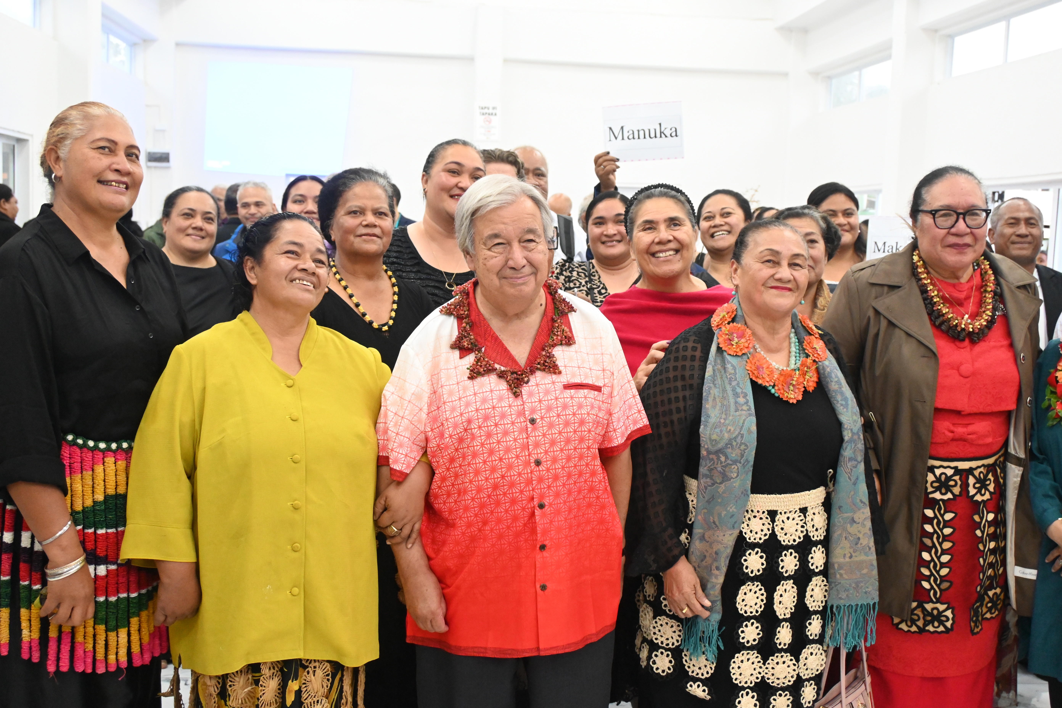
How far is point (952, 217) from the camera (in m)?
2.88
